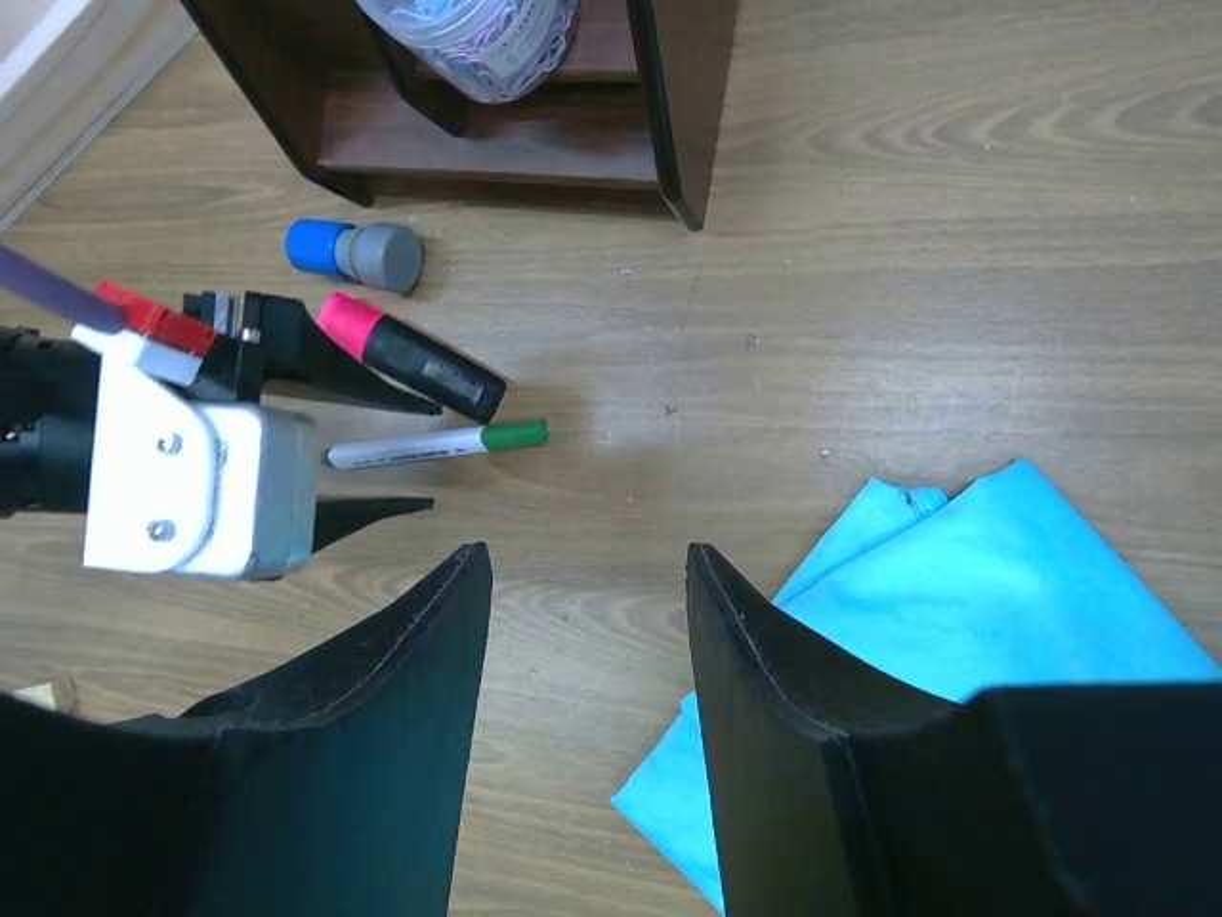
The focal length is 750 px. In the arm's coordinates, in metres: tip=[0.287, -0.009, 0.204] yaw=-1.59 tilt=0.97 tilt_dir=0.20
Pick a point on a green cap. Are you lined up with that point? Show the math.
Green cap: pixel (499, 438)
Where the gripper would land, going straight down: (735, 530)
Gap right in the picture ≈ -0.109 m
Gap up in the picture ≈ 0.044 m
Picture right, in the arm's axes = (cos(yaw), sin(yaw)) = (cos(-1.59), sin(-1.59)) = (-0.019, -1.000)
Picture up, in the arm's axes = (-sin(yaw), cos(yaw)) = (1.000, -0.019)
Move = gap right × picture right + gap up × picture up = -0.109 × (-0.019, -1.000) + 0.044 × (1.000, -0.019) = (0.046, 0.108) m
Target = tip + move = (0.287, -0.009) + (0.046, 0.108) = (0.333, 0.099) m
Length of the move = √(0.046² + 0.108²) = 0.117 m
Lined up (within 0.02 m)? 0.117 ≥ 0.02, so no
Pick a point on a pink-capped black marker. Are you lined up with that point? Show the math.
Pink-capped black marker: pixel (388, 344)
Where the gripper would land, going straight down: (735, 530)
Gap right in the picture ≈ -0.165 m
Gap up in the picture ≈ 0.092 m
Picture right, in the arm's axes = (cos(yaw), sin(yaw)) = (cos(-1.59), sin(-1.59)) = (-0.019, -1.000)
Picture up, in the arm's axes = (-sin(yaw), cos(yaw)) = (1.000, -0.019)
Move = gap right × picture right + gap up × picture up = -0.165 × (-0.019, -1.000) + 0.092 × (1.000, -0.019) = (0.095, 0.163) m
Target = tip + move = (0.287, -0.009) + (0.095, 0.163) = (0.382, 0.154) m
Length of the move = √(0.095² + 0.163²) = 0.189 m
Lined up (within 0.02 m)? 0.189 ≥ 0.02, so no
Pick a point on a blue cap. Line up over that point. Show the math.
Blue cap: pixel (312, 239)
Where the gripper would land, going straight down: (735, 530)
Gap right in the picture ≈ -0.201 m
Gap up in the picture ≈ 0.145 m
Picture right, in the arm's axes = (cos(yaw), sin(yaw)) = (cos(-1.59), sin(-1.59)) = (-0.019, -1.000)
Picture up, in the arm's axes = (-sin(yaw), cos(yaw)) = (1.000, -0.019)
Move = gap right × picture right + gap up × picture up = -0.201 × (-0.019, -1.000) + 0.145 × (1.000, -0.019) = (0.149, 0.198) m
Target = tip + move = (0.287, -0.009) + (0.149, 0.198) = (0.436, 0.189) m
Length of the move = √(0.149² + 0.198²) = 0.248 m
Lined up to begin with (within 0.02 m)? 0.248 ≥ 0.02, so no
